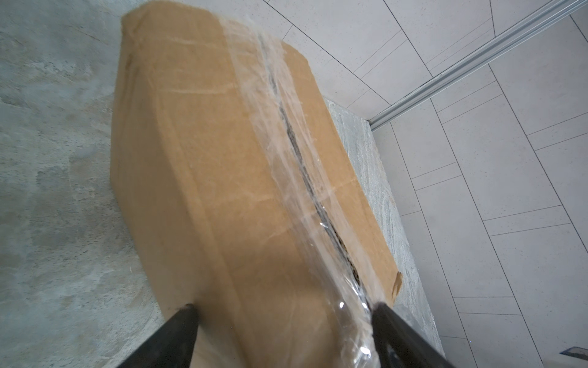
Input: What's the z-distance of the box at (223,159) from the camera? I need it in centimeters. Just the number.
Output: 9
Input: Find the distance between pixel (405,194) and the box at (223,159). I need it in centimeters. Just the number.
Output: 72
Input: Which of these two is further from the camera: pixel (94,282), pixel (390,145)?
Output: pixel (390,145)
Input: If you measured straight from pixel (390,145) to pixel (377,113) with a ruler, what would you get? I need it in centimeters. Just the number.
Output: 11
Input: Who's farther from the camera here, pixel (405,194) or pixel (295,346)?
Output: pixel (405,194)
